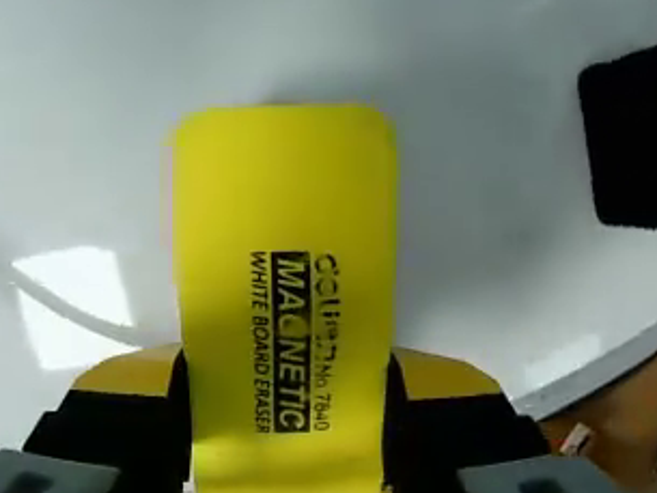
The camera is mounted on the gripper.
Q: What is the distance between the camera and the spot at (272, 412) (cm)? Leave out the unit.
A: 9.7
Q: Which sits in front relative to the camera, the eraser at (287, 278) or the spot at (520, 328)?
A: eraser at (287, 278)
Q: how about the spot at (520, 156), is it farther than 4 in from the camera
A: Yes
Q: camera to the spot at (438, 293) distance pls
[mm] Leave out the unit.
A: 169
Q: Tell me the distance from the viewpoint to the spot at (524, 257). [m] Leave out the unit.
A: 0.174
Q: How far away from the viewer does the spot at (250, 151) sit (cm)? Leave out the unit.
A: 8.7
